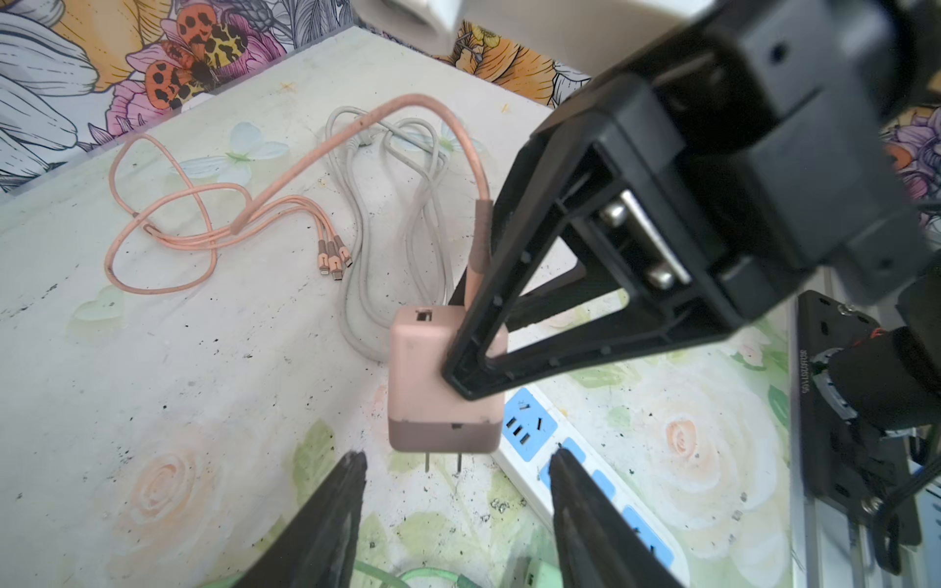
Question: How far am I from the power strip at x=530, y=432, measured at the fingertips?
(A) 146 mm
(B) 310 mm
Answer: A

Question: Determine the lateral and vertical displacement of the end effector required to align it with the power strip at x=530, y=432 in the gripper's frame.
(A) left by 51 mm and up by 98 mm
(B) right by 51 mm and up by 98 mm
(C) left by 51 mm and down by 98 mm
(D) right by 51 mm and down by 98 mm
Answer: D

